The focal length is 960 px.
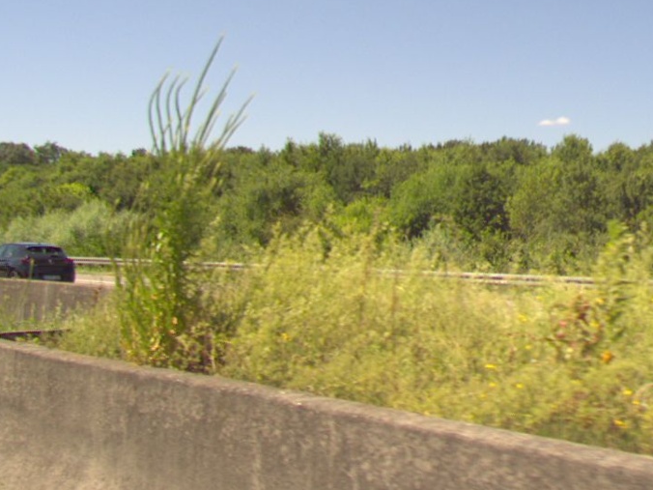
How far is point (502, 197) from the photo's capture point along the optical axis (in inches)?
2400

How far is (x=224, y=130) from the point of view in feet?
15.6

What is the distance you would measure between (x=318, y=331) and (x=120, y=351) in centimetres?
347

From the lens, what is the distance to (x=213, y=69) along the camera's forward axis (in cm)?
471

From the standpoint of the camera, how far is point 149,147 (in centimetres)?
478

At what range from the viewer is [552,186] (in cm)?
5648

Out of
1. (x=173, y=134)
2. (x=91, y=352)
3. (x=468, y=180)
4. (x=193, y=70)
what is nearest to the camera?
(x=193, y=70)

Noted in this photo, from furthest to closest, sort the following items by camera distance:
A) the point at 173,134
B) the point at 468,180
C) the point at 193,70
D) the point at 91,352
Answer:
the point at 468,180, the point at 91,352, the point at 173,134, the point at 193,70

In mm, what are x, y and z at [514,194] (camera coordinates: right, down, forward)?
(12160, -3130, 61176)

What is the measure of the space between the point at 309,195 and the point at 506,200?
15.5 meters

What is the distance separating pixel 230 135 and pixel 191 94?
30 centimetres

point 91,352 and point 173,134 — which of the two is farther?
point 91,352

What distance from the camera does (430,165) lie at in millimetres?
77549

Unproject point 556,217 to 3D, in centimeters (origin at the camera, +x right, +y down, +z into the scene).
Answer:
(1233, -141, 5036)

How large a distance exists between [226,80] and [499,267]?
1212 inches

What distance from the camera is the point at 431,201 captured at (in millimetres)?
67902

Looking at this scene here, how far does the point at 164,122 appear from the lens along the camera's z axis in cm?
453

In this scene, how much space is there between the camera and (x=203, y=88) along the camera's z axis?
468 cm

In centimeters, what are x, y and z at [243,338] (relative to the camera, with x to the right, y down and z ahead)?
(-77, 89, 974)

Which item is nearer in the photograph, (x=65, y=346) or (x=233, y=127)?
(x=233, y=127)

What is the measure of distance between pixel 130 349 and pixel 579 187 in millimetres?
41893

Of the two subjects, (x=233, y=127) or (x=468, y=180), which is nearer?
(x=233, y=127)

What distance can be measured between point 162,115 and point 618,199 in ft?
152
